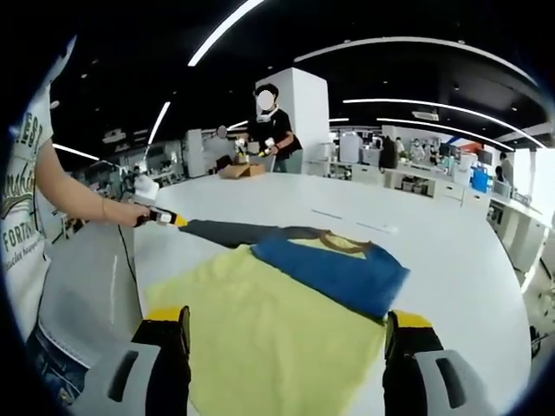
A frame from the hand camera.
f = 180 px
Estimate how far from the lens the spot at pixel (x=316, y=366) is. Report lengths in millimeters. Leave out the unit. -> 163
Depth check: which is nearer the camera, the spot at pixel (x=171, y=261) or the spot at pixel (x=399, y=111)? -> spot at pixel (x=171, y=261)
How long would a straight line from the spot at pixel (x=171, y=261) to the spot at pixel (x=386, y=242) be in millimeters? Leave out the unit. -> 524
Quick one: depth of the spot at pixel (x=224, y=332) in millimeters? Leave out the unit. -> 210
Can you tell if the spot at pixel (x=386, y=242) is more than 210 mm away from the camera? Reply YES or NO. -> YES
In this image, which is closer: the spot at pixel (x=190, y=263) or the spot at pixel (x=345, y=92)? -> spot at pixel (x=190, y=263)
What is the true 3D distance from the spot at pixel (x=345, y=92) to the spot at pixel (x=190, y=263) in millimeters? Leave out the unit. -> 4995
